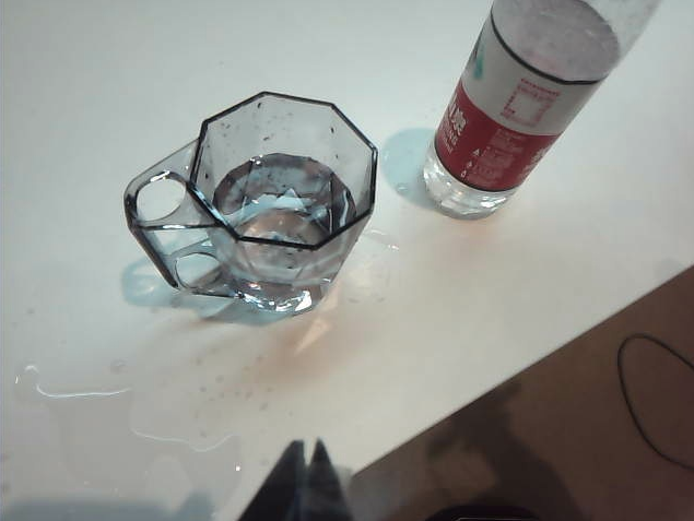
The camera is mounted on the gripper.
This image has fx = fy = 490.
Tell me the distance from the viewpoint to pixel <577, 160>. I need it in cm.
37.2
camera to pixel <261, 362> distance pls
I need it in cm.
27.5
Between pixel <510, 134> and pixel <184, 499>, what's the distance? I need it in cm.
24.6
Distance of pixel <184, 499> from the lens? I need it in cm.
24.2
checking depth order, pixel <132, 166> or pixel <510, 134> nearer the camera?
pixel <510, 134>
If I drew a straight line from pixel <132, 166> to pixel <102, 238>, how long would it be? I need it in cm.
5.3
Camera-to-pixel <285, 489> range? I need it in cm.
8.2
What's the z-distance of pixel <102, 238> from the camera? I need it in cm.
29.4
